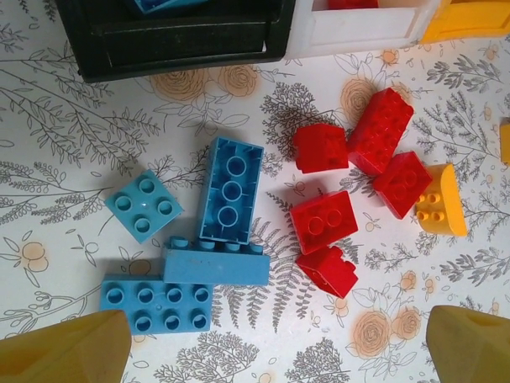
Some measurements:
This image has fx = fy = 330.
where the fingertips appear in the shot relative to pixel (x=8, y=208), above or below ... below
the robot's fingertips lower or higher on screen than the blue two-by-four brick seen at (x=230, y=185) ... lower
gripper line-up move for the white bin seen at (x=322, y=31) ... right by 1.2 inches and up by 3.1 inches
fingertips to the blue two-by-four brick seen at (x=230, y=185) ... 5.1 inches
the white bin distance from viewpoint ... 8.3 inches
